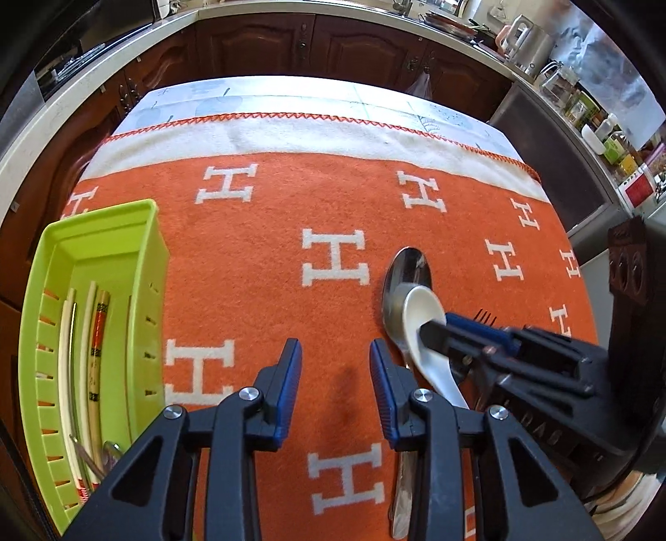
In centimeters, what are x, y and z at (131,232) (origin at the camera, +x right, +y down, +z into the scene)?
(-13.4, -3.4, 13.1)

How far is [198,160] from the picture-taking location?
0.193 metres

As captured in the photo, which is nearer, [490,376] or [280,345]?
[490,376]

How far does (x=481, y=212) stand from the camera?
0.232 meters

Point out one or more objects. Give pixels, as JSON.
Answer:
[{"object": "lime-green slotted plastic tray", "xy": [141, 233]}]

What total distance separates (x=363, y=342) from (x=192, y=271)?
0.122 meters

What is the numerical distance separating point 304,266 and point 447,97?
969 millimetres

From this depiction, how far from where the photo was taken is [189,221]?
168 millimetres

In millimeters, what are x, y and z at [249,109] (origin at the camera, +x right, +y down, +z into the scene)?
(-95, -202, 238)

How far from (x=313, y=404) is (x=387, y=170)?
20.9 cm

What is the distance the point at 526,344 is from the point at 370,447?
0.117m

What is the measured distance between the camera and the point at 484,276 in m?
0.198

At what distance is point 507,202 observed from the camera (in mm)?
255

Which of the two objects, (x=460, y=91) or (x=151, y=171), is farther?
(x=460, y=91)

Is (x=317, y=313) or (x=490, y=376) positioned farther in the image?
(x=317, y=313)

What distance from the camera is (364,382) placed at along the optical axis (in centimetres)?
14.8

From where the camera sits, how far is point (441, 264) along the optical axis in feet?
0.633

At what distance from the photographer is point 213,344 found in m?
0.140
